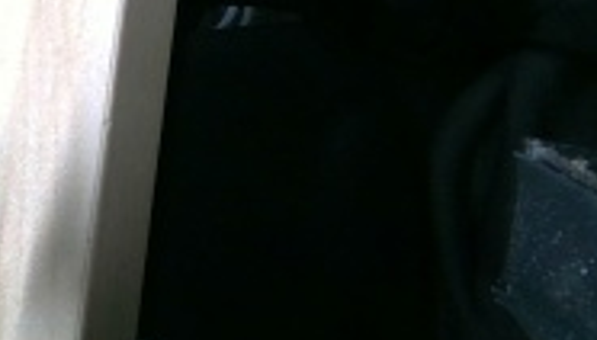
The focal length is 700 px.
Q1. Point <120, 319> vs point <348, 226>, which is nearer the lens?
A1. Point <120, 319> is the nearer one.

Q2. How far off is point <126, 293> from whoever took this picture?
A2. The depth is 10.5 centimeters.

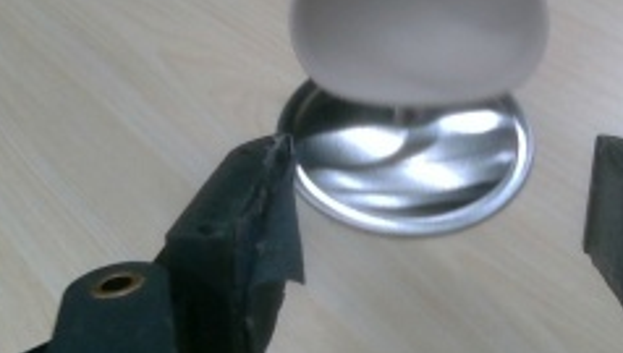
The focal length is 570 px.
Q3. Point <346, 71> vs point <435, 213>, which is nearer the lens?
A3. Point <346, 71> is the nearer one.

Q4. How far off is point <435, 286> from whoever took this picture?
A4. The depth is 26.6 centimeters.

